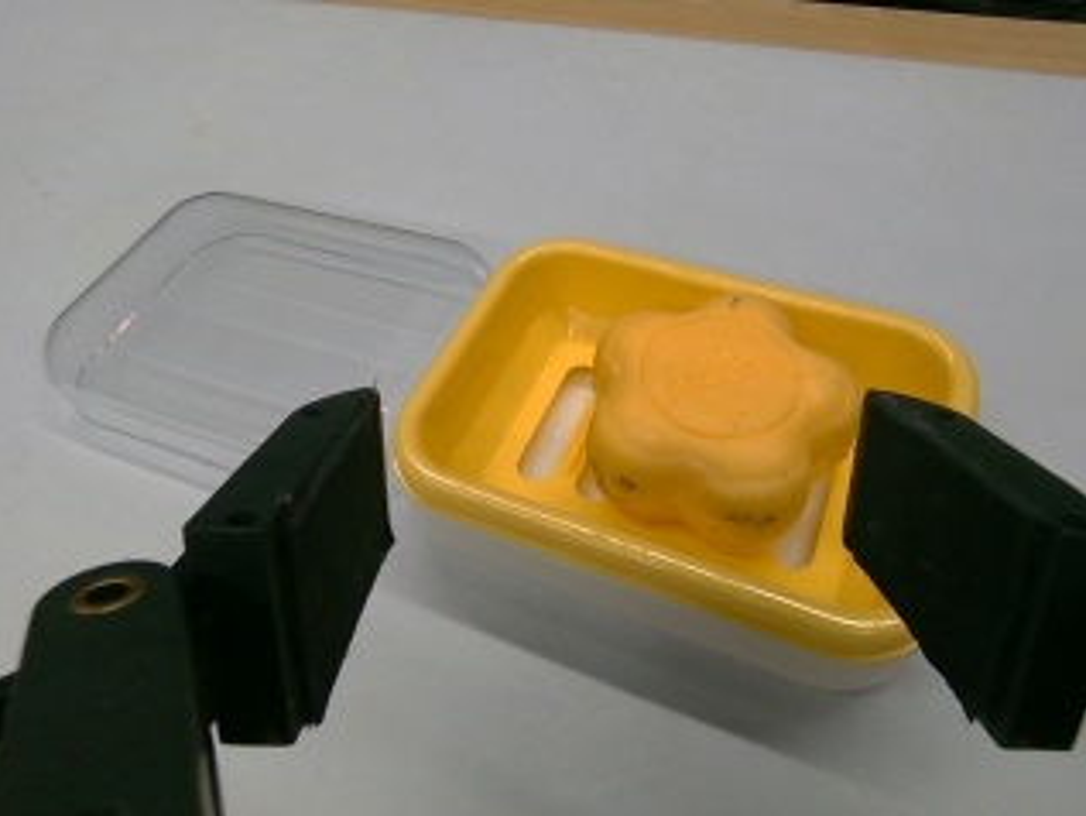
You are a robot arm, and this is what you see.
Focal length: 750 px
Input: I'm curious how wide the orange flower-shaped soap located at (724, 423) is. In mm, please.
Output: 59 mm.
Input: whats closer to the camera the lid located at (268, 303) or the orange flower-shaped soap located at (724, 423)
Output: The orange flower-shaped soap.
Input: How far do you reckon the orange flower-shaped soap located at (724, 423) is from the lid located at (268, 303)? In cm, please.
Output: 17.6 cm.
